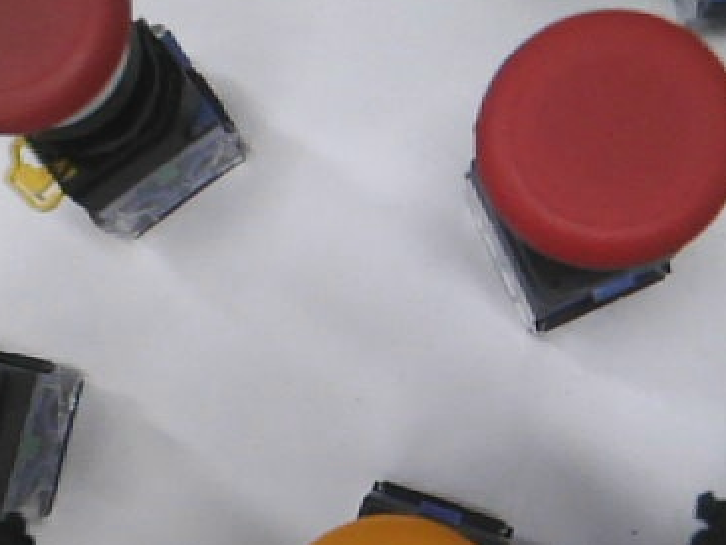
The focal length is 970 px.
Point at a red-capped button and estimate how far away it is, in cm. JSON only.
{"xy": [611, 131], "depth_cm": 13.9}
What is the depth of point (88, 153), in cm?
18.4
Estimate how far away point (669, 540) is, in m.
0.205
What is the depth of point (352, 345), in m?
0.216
